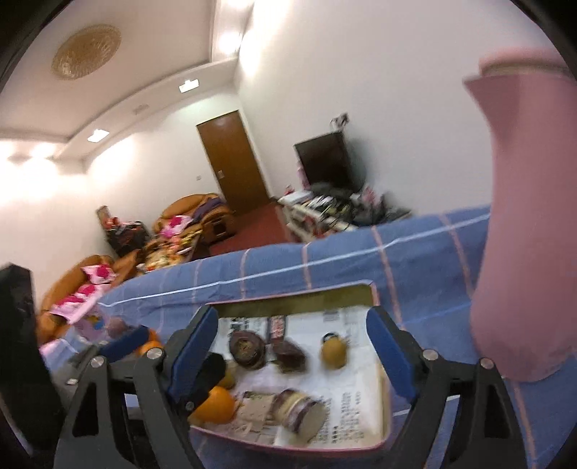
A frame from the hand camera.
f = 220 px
The picture puts point (472,248) at a depth of 0.19 m.
Point (211,125) is at a depth of 3.72 m.
Point (199,159) sits 3.84 m from the camera.
In this image, the depth of point (151,174) is roughly 3.56 m.
